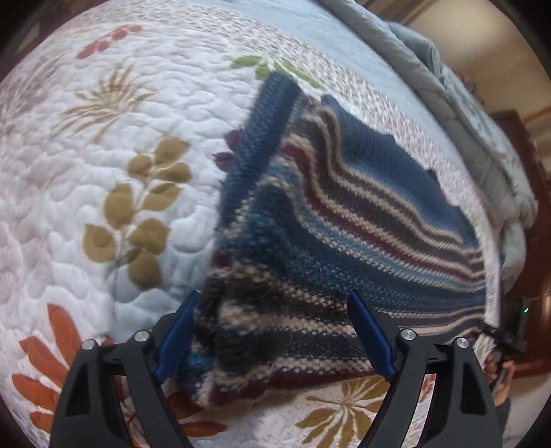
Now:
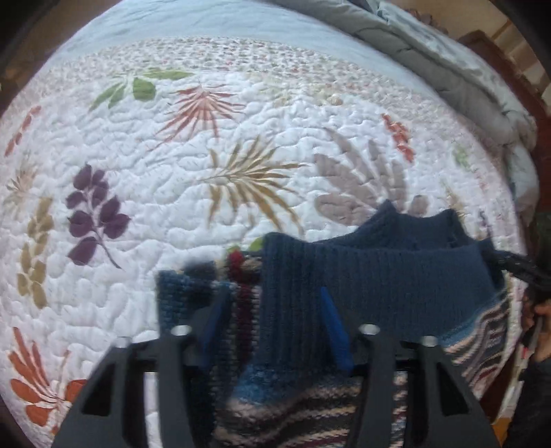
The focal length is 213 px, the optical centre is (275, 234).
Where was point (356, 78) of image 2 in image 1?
[421, 141]
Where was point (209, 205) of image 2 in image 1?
hidden
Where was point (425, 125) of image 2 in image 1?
[455, 194]
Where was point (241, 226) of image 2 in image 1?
hidden
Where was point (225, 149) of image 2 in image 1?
hidden
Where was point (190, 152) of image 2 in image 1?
hidden
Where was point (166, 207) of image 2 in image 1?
hidden
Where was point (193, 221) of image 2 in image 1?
hidden
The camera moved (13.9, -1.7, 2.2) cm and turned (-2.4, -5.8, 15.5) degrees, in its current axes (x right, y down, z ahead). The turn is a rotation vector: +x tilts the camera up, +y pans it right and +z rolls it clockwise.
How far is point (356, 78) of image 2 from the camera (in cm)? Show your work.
In image 1: (421, 141)
Lens distortion: too large to triangulate
Estimated depth ≈ 29.2 cm
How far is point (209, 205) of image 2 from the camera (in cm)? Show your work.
In image 1: hidden, so can't triangulate
Estimated depth ≈ 15.4 cm
